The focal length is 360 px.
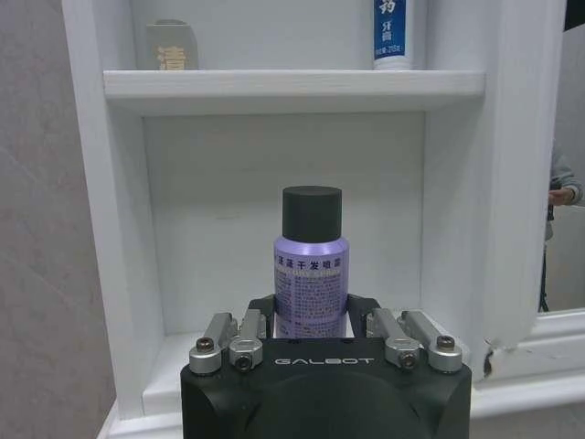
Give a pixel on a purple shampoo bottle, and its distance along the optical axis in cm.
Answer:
(311, 283), 19.4 cm

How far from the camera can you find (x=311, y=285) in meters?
0.194

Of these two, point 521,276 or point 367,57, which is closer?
point 521,276

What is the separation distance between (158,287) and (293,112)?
20.4cm

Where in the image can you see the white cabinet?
[293, 84]

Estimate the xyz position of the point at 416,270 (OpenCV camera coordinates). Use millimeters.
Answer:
(128, 48, 378)

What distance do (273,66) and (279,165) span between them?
0.089 meters

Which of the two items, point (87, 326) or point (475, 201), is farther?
point (87, 326)

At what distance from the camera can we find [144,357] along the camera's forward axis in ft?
0.883

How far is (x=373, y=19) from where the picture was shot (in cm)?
32.8

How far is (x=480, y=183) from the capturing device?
0.273m

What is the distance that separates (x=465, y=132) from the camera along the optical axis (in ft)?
0.946

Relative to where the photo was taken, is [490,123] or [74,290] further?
[74,290]

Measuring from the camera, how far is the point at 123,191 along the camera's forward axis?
24.7 cm

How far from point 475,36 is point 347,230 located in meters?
0.193

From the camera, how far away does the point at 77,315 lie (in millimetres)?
336

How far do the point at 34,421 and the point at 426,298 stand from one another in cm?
40.1

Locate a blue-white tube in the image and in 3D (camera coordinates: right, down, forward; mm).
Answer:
(395, 32), at (86, -164, 305)

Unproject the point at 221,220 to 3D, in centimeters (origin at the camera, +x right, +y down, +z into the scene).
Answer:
(-6.9, -0.3, 34.0)

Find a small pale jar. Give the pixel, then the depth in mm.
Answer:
[172, 46], 255 mm

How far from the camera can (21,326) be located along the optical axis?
1.074 ft
